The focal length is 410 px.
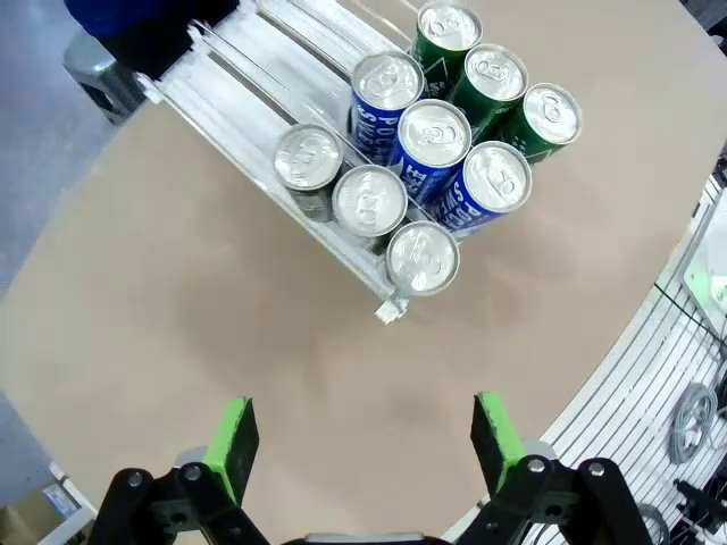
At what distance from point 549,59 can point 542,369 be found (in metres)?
0.373

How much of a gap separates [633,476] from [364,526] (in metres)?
0.498

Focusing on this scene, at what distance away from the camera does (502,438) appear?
0.114 meters

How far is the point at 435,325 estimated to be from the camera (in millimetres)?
410

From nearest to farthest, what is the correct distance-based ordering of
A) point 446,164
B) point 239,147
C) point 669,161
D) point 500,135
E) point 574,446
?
point 446,164 < point 500,135 < point 239,147 < point 669,161 < point 574,446

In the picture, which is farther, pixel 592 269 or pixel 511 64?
pixel 592 269

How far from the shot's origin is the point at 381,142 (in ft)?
1.073

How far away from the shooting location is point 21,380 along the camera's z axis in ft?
1.274

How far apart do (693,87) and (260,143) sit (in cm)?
63.8

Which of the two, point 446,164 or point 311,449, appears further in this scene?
point 311,449

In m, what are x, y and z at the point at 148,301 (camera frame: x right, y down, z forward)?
(-0.235, 0.028, 0.400)

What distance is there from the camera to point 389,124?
289mm

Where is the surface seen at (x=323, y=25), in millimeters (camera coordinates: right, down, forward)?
(-48, -286, 406)

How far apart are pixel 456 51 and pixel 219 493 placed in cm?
30.9

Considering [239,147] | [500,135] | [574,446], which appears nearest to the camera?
[500,135]

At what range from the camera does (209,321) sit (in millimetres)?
402

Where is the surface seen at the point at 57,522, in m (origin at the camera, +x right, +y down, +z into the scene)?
(-1.157, 0.928, 1.008)

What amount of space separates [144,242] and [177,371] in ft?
0.475

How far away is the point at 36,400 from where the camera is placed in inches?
15.31

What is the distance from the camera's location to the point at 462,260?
41.3cm

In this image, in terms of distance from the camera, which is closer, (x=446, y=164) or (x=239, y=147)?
(x=446, y=164)

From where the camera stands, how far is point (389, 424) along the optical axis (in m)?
0.406

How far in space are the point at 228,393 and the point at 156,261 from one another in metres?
0.161
